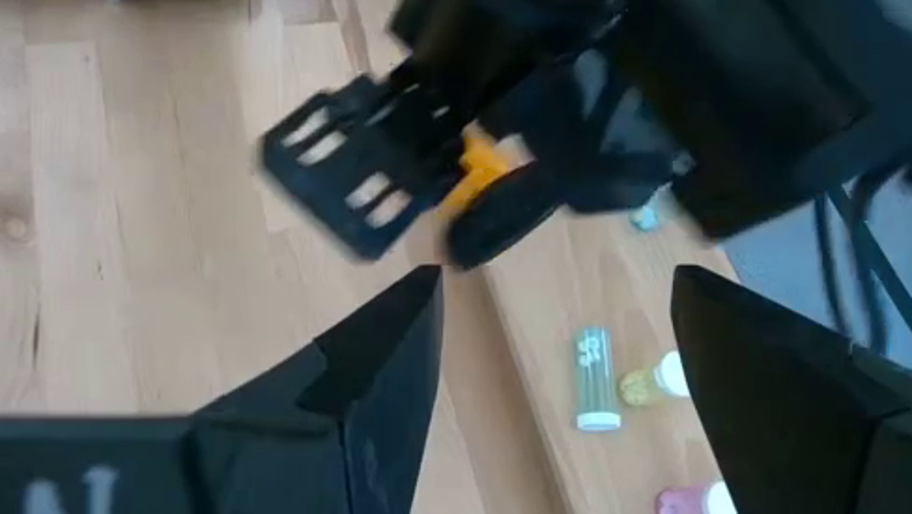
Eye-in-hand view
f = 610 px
**What forward distance along the gripper's axis separates the fingertips from the white cap located at column 602, row 421? Measure in millimetres. A rough figure will do. Don't use digits.**
two hundred seventeen millimetres

**What horizontal-and-vertical displacement aligns the gripper with the yellowish bottle? Measure in millimetres. A rough figure will do. Don't use digits.**
right: ninety-five millimetres; down: two hundred fourteen millimetres

**Can you see if the white cap located at column 602, row 421 is left of the fingertips? (yes/no)**
no

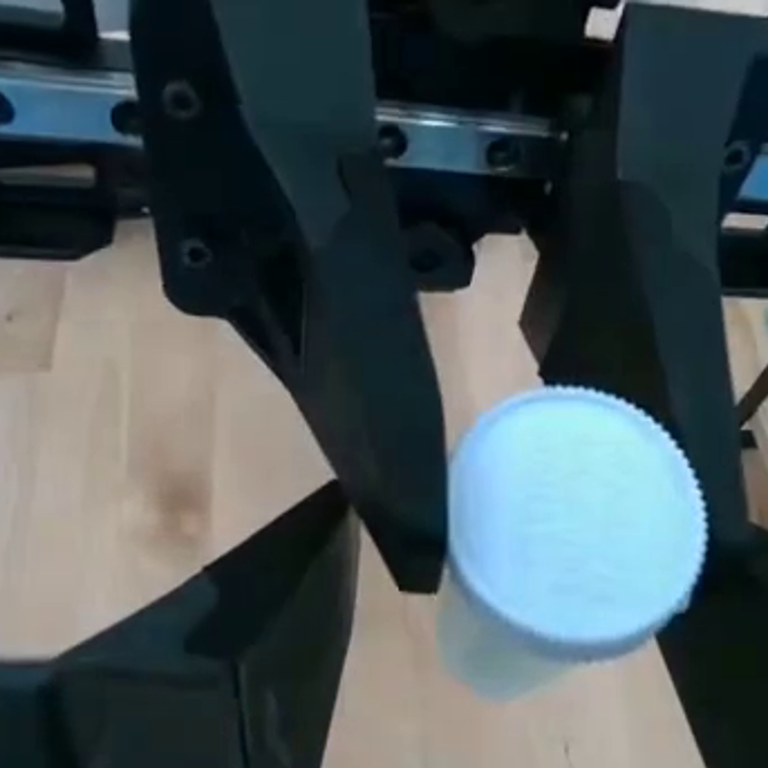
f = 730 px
**What horizontal-and-vertical displacement aligns the gripper with the white cap located at column 576, row 500? Measure in millimetres. A rough figure will do. Don't use digits.**
right: two millimetres; up: twenty-three millimetres

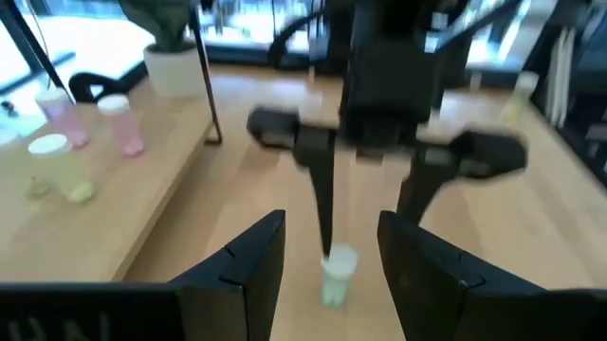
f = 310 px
**What horizontal-and-vertical displacement aligns the gripper with the round white cap located at column 53, row 96? Measure in millimetres. A rough figure will do. Don't use digits.**
left: two hundred sixty-five millimetres; up: twenty-four millimetres

